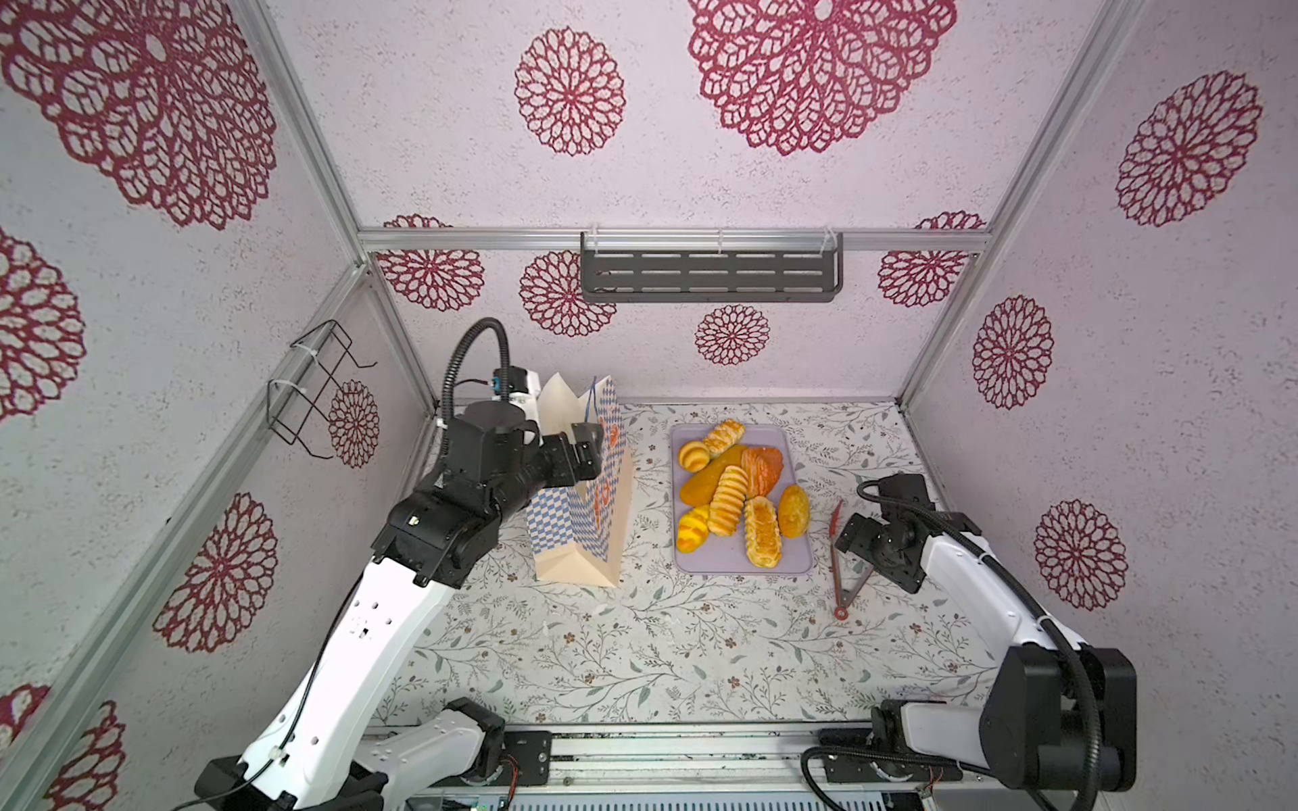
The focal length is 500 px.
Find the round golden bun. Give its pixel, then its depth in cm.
(794, 505), 98.7 cm
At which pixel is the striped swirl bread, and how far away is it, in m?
(724, 515), 0.963 m
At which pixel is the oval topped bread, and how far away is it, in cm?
(763, 538), 95.0 cm
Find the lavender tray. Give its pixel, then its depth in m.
(718, 553), 0.967 m
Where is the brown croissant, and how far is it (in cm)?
(764, 465), 102.8 cm
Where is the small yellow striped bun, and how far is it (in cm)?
(693, 527), 97.4 cm
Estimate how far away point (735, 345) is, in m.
1.175
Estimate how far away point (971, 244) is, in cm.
95.4
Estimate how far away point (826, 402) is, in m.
1.253
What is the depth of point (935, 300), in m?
1.081
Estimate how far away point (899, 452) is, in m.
1.141
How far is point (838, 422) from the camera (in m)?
1.204
